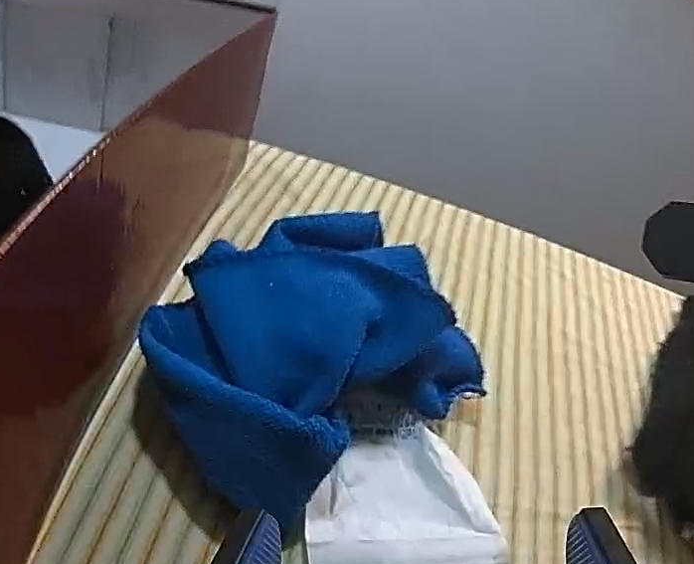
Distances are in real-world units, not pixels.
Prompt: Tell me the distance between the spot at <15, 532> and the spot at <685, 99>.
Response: 0.76 m.

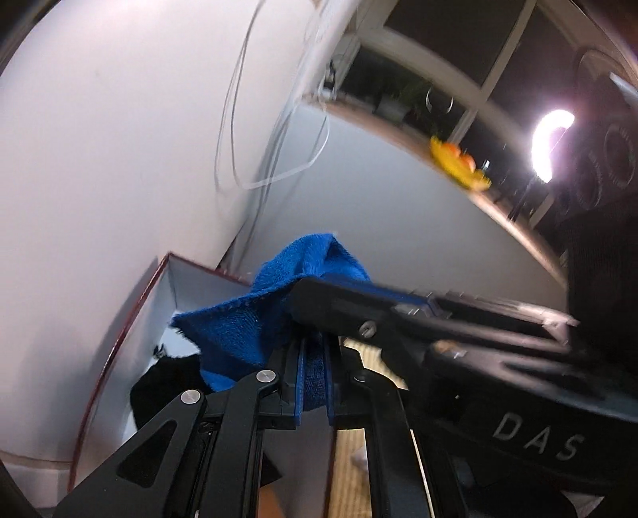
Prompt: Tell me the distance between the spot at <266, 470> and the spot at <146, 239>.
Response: 0.23 m.

